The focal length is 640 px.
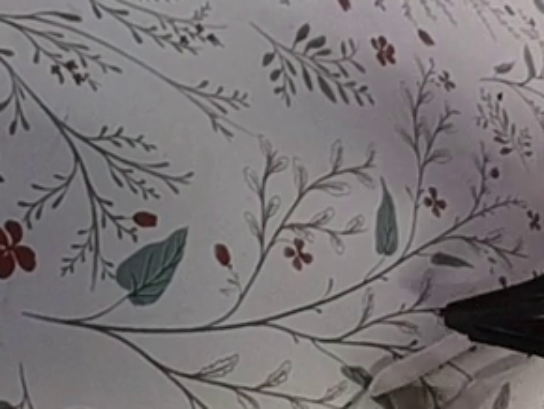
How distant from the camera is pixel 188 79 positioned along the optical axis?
0.786 feet

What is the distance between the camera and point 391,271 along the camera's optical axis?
26.8cm

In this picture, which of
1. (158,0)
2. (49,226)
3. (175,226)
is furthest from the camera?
(158,0)

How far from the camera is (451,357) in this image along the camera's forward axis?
273 mm

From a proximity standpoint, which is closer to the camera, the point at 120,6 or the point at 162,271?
the point at 162,271

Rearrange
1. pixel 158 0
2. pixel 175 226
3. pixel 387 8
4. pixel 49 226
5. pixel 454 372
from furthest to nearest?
pixel 387 8, pixel 454 372, pixel 158 0, pixel 175 226, pixel 49 226

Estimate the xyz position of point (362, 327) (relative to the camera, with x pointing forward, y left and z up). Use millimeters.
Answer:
(251, -36, -49)

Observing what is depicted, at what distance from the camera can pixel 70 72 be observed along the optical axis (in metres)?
0.213

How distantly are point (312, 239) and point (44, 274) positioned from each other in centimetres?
10.5

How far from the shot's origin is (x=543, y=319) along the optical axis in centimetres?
23.9

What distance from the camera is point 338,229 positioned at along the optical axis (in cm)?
25.8

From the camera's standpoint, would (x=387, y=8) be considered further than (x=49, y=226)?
Yes

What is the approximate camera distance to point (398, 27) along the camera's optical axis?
0.323m

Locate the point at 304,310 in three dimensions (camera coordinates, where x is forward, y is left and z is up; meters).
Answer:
(0.238, -0.012, -0.040)

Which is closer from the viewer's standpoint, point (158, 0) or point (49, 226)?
point (49, 226)

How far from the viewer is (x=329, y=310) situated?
244 millimetres

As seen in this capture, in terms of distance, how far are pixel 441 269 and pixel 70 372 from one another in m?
0.173

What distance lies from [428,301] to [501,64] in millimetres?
175

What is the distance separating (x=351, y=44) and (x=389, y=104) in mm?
34

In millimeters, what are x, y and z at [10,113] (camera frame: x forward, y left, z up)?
(196, 86, 29)

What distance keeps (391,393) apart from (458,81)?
177mm

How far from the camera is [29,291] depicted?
0.184 m
